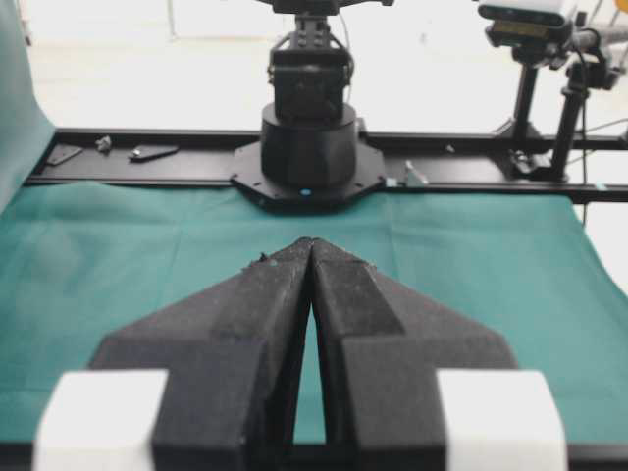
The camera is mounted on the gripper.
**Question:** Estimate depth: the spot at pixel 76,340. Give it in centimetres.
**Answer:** about 49.1 centimetres

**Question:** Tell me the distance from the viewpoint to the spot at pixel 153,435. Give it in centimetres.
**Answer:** about 5.1 centimetres

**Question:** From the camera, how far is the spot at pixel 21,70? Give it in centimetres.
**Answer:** about 67.1 centimetres

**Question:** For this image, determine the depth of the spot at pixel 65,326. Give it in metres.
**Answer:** about 0.504 metres

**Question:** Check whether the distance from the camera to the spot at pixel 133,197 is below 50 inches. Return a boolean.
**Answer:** true

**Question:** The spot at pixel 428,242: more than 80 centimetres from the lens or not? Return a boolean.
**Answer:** false

